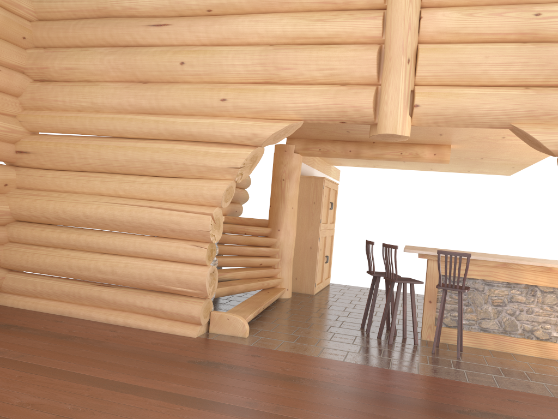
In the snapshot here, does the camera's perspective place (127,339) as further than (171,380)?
Yes

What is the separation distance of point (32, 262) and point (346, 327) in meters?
4.55

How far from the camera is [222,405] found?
401 cm

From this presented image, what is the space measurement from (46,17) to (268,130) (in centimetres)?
384

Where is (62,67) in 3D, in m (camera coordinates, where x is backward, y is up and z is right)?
(-6.64, 1.95, -2.97)

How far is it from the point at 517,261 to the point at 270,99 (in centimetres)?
389

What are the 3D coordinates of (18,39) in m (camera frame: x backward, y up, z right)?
(-6.69, 2.36, -3.61)

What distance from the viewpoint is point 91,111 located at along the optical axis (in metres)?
6.61

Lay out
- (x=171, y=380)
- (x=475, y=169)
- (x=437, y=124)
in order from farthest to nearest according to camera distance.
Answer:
(x=475, y=169)
(x=437, y=124)
(x=171, y=380)

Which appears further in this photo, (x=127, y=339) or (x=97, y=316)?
(x=97, y=316)

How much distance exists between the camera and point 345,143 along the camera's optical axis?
29.2 feet

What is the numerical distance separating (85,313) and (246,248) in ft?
10.4

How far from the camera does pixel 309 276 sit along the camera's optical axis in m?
9.86

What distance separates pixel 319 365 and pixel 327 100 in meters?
2.98

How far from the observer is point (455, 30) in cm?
532

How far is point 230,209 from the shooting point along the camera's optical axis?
9747 millimetres

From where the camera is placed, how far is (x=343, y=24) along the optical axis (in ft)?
18.5

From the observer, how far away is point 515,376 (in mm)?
5513

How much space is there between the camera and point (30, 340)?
17.4ft

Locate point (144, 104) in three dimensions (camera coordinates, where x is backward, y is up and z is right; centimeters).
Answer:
(-629, 137, -175)

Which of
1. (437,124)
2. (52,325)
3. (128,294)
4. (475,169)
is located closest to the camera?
(437,124)

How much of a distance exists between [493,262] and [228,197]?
12.1 ft
